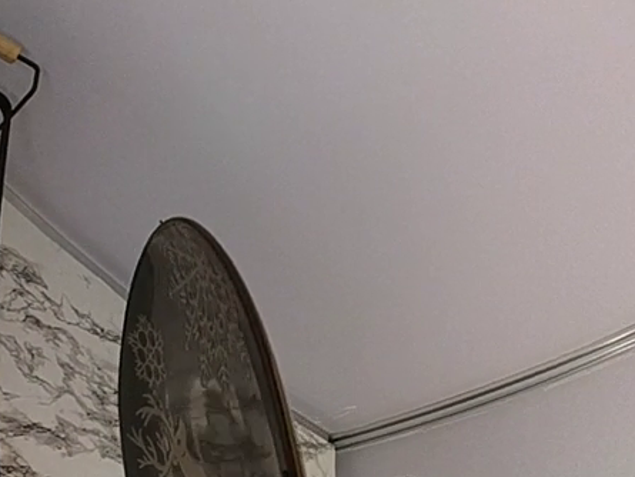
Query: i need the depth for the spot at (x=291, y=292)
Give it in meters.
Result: The depth is 0.664 m.
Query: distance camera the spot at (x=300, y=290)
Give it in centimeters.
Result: Somewhere near 66.2 cm.
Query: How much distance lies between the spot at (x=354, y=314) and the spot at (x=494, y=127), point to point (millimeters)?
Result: About 341 mm.
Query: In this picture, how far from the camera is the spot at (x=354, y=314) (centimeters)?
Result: It's 70.0 cm away.
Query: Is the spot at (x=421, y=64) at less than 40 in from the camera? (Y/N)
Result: Y
